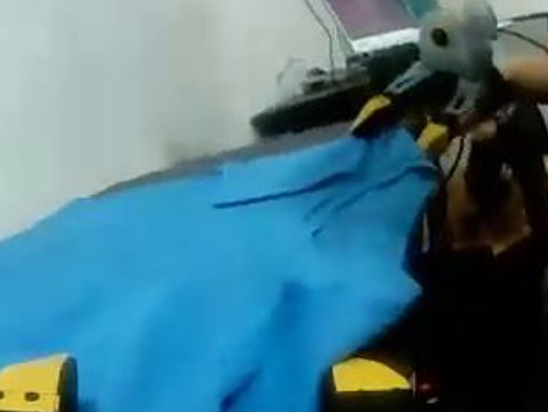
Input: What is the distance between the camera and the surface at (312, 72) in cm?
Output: about 175.2 cm
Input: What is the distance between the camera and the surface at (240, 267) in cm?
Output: about 20.5 cm
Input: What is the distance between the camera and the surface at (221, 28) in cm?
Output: about 132.3 cm
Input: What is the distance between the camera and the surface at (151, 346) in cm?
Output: about 15.0 cm
